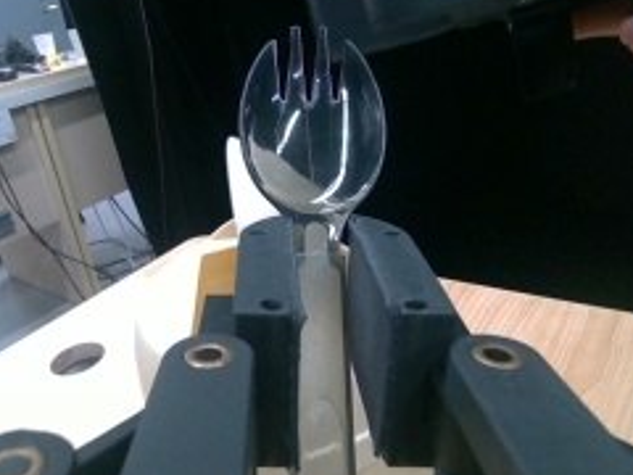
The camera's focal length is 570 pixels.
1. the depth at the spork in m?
0.11 m
